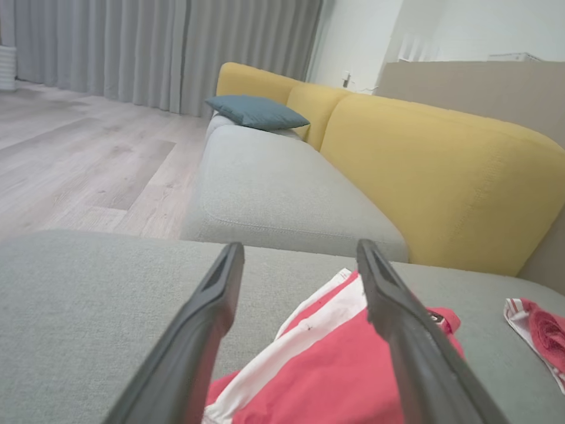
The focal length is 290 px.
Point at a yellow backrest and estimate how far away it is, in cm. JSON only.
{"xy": [464, 175], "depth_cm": 67.7}
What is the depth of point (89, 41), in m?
2.926
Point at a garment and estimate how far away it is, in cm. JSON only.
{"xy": [318, 378], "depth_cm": 22.7}
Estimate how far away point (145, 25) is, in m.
2.971
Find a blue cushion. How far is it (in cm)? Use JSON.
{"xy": [255, 112], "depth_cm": 161.0}
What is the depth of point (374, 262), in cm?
9.3
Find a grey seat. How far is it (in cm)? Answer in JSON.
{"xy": [276, 201], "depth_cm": 69.9}
